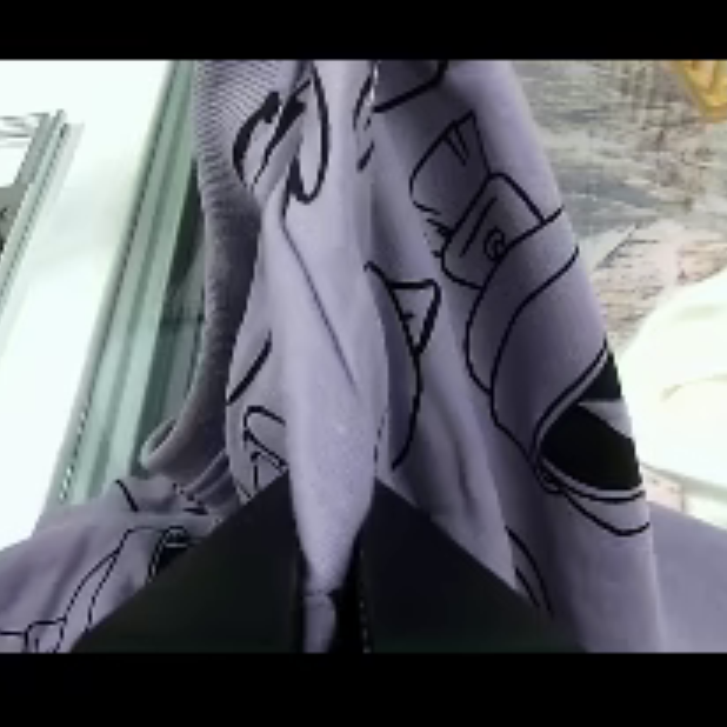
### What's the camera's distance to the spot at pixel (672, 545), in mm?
The depth is 385 mm.

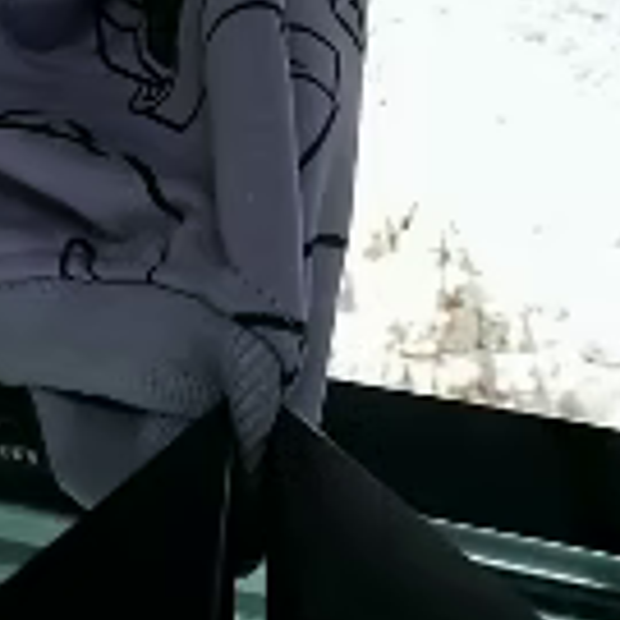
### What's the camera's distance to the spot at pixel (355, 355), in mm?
The depth is 339 mm.

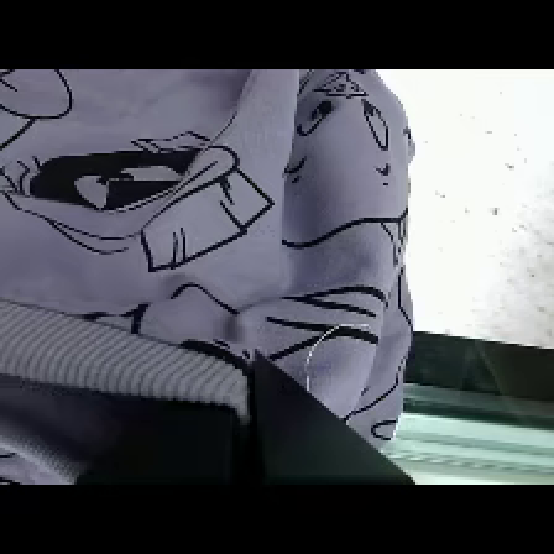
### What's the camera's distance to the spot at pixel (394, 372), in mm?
The depth is 376 mm.

